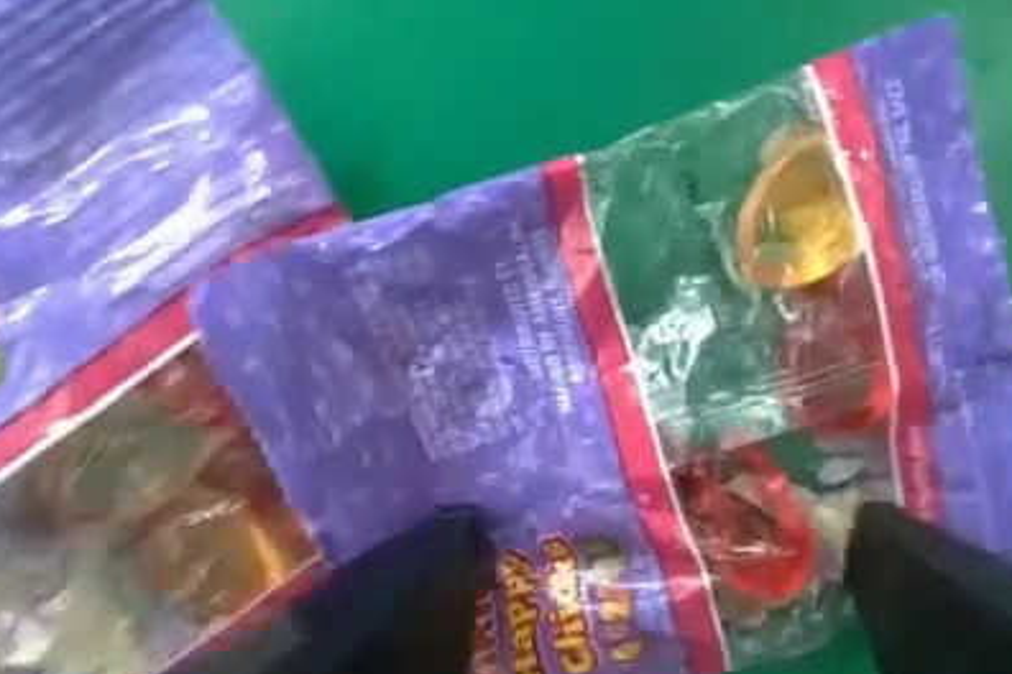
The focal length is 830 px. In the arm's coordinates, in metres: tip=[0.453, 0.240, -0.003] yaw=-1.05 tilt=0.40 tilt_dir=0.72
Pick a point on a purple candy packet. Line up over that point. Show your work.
Purple candy packet: pixel (668, 345)
Where the gripper would land: (679, 546)
Gap right in the image ≈ -0.001 m
Gap up in the image ≈ 0.025 m
Image right, in the arm's axes = (cos(yaw), sin(yaw)) = (cos(-1.05), sin(-1.05)) = (0.498, -0.867)
Image up, in the arm's axes = (-sin(yaw), cos(yaw)) = (0.867, 0.498)
Move = gap right · image right + gap up · image up = -0.001 · (0.498, -0.867) + 0.025 · (0.867, 0.498) = (0.021, 0.013) m
Goal = tip + move = (0.453, 0.240) + (0.021, 0.013) = (0.474, 0.253) m
Distance to move = √(0.021² + 0.013²) = 0.025 m
Lined up already (within 0.02 m)? 0.025 ≥ 0.02, so no
